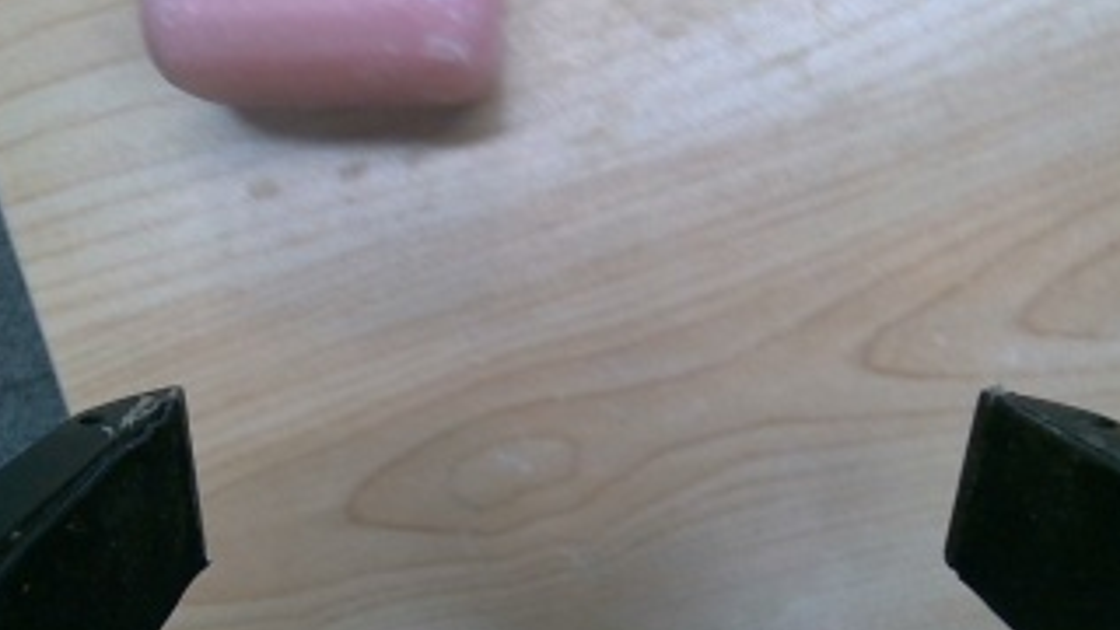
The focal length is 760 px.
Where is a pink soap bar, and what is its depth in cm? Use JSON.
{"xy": [264, 43], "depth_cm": 10.8}
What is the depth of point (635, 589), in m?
0.140
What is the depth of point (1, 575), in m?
0.058
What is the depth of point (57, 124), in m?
0.139
